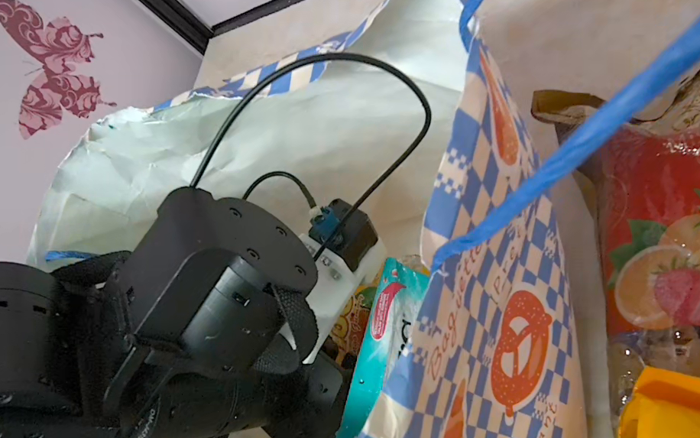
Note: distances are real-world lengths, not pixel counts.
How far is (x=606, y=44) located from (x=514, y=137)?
0.966ft

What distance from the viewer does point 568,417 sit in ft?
0.826

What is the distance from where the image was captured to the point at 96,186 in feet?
1.072

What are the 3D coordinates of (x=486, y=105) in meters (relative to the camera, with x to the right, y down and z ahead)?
(0.045, -0.034, 0.174)

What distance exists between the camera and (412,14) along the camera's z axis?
0.737 ft

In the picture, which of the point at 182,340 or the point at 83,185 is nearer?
the point at 182,340

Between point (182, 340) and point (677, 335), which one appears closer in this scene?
point (182, 340)

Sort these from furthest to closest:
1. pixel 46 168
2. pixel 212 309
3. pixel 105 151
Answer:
1. pixel 46 168
2. pixel 105 151
3. pixel 212 309

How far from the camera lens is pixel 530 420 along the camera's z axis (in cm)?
21.6

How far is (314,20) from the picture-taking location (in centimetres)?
71.5

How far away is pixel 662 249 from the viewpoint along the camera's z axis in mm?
279

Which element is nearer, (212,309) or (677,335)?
(212,309)

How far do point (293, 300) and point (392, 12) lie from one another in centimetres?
12.1

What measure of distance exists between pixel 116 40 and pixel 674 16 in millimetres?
748

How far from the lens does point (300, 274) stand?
0.238 meters

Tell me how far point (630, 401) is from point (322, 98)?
217 millimetres

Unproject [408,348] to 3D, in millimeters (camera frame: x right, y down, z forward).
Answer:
(17, 36, 145)

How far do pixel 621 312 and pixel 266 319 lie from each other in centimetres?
20.2

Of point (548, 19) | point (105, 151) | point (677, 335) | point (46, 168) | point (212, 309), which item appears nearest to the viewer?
point (212, 309)

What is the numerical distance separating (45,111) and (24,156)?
6.6 centimetres

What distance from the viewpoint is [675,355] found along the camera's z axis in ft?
0.883

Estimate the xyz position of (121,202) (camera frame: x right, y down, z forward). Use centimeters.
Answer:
(-14.3, -0.8, 33.3)

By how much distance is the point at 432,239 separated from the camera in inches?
6.06
